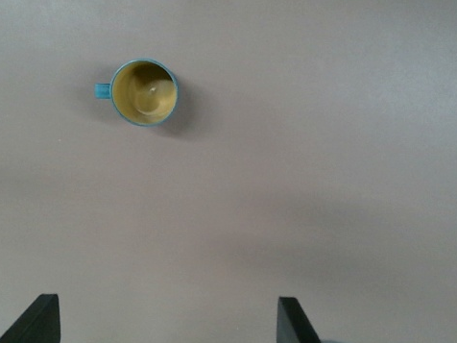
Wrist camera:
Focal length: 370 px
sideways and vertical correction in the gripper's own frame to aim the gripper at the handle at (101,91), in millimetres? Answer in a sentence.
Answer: To line the gripper up with the handle at (101,91) in its own frame, it should move 114 millimetres to the left and 125 millimetres up.
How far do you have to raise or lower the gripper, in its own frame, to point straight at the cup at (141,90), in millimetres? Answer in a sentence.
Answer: The up/down move of the end effector in its own frame that lines it up with the cup at (141,90) is 130 millimetres up.
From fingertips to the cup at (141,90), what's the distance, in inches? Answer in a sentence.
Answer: The cup at (141,90) is located 16.7 inches from the end effector's fingertips.
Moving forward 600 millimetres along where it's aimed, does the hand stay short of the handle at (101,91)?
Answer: No.
